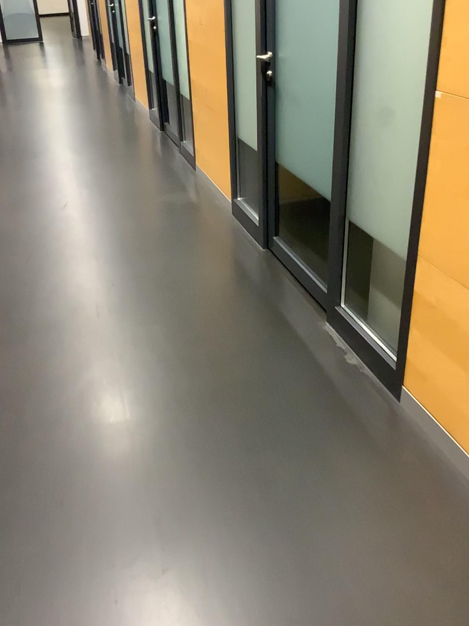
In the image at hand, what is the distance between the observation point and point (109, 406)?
235 cm

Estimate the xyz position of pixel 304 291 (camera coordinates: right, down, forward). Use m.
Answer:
(0.34, -0.10, 3.09)

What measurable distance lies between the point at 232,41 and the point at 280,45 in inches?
25.8

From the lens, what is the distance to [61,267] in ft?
11.4

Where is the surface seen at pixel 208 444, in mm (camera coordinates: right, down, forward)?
(-87, 443, 2147)

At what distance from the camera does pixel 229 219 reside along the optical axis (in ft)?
13.2

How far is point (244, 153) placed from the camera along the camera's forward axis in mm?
3664

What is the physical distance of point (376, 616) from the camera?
61.5 inches

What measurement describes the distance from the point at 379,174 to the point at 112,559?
1503 mm

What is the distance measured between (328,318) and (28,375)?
1.30 m

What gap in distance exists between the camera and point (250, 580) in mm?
1663

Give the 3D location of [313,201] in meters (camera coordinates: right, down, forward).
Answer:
(0.48, -0.67, 3.86)

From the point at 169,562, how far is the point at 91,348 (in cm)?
120

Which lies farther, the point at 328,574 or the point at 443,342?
the point at 443,342

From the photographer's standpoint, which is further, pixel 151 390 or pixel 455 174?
pixel 151 390

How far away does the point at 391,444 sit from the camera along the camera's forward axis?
2102 mm

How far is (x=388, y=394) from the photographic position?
2.34 meters

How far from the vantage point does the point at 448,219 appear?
5.97ft

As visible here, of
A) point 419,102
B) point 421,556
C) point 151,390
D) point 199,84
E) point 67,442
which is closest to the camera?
point 421,556

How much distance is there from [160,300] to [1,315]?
29.8 inches

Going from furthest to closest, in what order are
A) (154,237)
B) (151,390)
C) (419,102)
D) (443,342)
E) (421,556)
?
(154,237) → (151,390) → (443,342) → (419,102) → (421,556)

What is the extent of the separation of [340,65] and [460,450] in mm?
1408

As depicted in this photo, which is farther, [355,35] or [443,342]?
[355,35]
